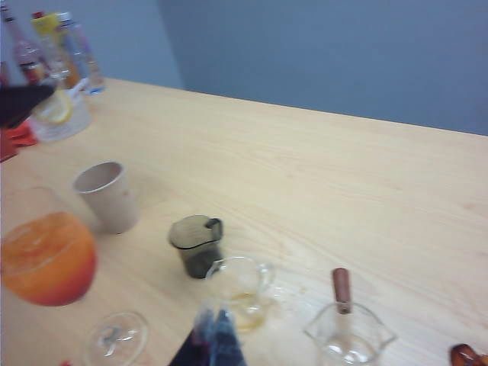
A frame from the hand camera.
farther object (the pale wooden tabletop at [328, 184] | the round yellow lemon slice at [56, 110]): the pale wooden tabletop
farther object (the brown handle at [341, 287] | the air before blurred bottles at [53, 42]): the air before blurred bottles
the plain white tapered paper cup at [107, 195] range from camera: 49.3 cm
the smoky grey handled measuring cup at [197, 242] camera depth: 44.3 cm
distance from the smoky grey handled measuring cup at [197, 242] to the pale wooden tabletop at [328, 184]: 23.4 cm
the plain white tapered paper cup at [107, 195] size along longest axis: 11.1 cm
